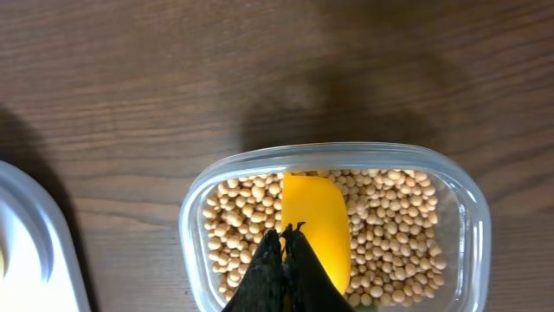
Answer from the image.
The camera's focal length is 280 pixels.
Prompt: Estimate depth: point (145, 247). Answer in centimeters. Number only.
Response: 25.5

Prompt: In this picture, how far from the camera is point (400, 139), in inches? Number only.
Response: 7.9

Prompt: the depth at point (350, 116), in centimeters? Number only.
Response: 20.1

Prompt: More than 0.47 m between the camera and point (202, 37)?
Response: No

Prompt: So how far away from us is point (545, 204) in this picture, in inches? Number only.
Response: 7.8

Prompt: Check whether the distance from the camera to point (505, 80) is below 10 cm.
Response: No

